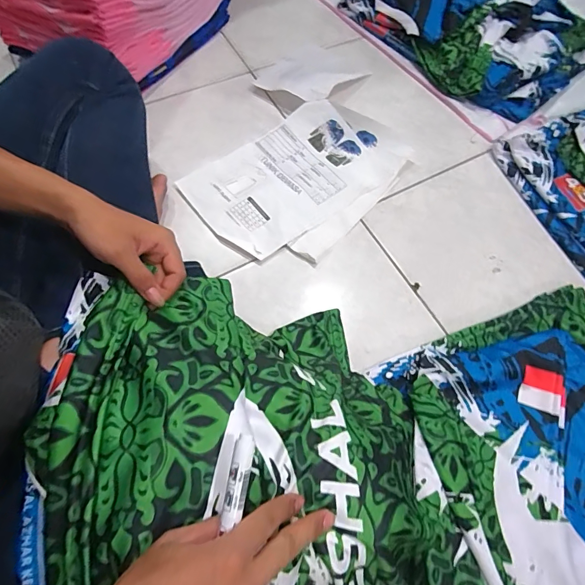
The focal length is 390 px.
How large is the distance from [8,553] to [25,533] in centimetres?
4.4

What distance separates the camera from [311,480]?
0.343 metres

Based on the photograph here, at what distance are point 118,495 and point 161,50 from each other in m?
0.730

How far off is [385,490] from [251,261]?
1.166 feet

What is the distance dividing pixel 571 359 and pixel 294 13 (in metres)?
0.890

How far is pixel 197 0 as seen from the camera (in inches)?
28.91

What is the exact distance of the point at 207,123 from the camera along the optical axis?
0.715 meters

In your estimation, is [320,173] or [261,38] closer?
[320,173]

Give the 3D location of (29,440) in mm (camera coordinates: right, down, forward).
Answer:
(-203, 113, 339)

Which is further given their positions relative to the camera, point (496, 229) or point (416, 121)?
point (416, 121)

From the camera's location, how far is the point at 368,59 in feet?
2.532

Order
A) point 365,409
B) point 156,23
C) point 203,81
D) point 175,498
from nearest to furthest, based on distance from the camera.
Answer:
1. point 175,498
2. point 365,409
3. point 156,23
4. point 203,81

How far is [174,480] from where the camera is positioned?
324 mm

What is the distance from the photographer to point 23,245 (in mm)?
460

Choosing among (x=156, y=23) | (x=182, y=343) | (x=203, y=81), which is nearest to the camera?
(x=182, y=343)

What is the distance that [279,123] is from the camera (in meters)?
0.692

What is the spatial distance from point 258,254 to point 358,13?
638 mm

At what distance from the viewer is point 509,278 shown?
558mm

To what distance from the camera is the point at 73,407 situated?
351 mm

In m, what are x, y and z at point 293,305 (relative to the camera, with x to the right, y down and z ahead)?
(0.005, 0.015, 0.562)

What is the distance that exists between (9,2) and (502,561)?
3.369 feet

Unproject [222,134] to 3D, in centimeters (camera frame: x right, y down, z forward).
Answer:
(-12.3, -28.9, 69.8)

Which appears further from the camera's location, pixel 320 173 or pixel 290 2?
pixel 290 2
